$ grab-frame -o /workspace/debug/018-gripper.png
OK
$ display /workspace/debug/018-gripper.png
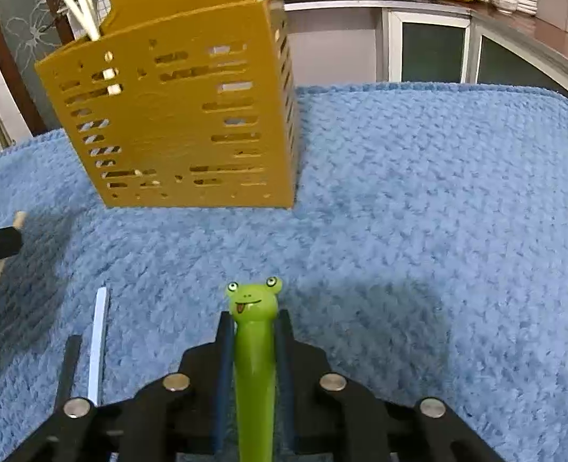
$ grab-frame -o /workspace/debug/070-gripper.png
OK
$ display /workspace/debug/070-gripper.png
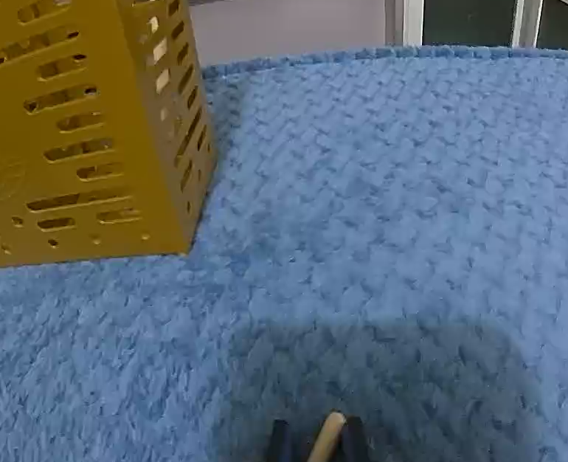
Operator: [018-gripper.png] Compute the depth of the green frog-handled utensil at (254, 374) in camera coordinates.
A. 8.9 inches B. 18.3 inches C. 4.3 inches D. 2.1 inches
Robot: C.
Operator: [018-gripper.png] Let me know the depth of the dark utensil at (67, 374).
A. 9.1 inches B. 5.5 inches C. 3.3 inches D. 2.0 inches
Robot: B.
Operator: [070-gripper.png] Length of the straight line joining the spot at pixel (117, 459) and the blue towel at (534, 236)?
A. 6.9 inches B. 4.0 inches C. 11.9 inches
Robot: A.
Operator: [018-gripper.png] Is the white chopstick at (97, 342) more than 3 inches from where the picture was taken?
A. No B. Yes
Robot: B.
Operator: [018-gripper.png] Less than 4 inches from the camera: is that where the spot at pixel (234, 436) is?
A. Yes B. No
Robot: B.
